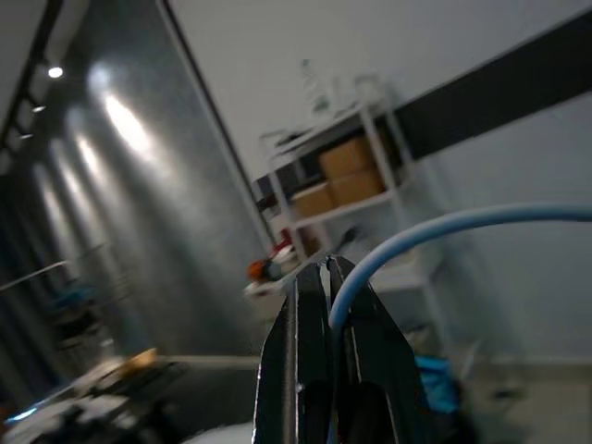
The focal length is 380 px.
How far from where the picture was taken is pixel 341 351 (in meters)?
0.073

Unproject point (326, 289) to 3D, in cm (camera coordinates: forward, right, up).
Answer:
(8.6, 0.7, -1.6)

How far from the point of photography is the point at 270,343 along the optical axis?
75mm

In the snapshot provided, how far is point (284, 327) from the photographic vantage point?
0.075 meters

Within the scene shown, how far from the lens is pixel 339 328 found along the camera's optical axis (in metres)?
0.075

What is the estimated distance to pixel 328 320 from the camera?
0.250 feet

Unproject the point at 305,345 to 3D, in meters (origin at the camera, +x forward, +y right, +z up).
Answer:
(0.070, 0.002, -0.024)

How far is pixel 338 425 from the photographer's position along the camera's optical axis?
0.068m

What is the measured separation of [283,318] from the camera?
0.254 ft

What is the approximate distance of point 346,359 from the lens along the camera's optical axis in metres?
0.070

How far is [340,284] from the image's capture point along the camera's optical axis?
0.265ft

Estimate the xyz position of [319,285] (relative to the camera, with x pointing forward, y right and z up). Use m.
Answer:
(0.082, 0.005, -0.015)
